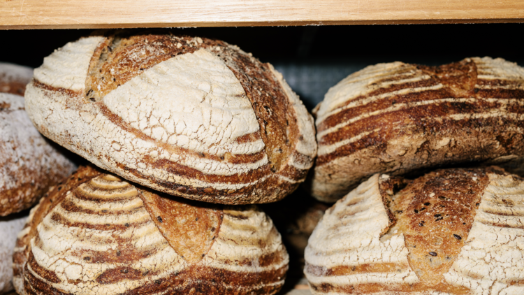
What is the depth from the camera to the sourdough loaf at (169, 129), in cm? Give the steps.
Edges: (34, 69), (312, 162)
Physical size across the line of sight ~ 26.3 cm
Size in pixels = sqrt((312 - 34)**2 + (162 - 69)**2) = 293 px
Focal length ~ 660 px
Depth = focal length * physical size / size in pixels = 660 * 26.3 / 293 = 59.2 cm
